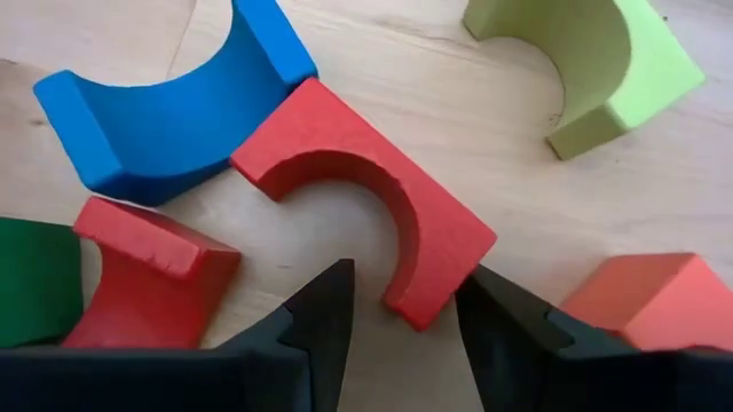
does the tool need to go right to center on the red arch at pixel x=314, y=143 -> no
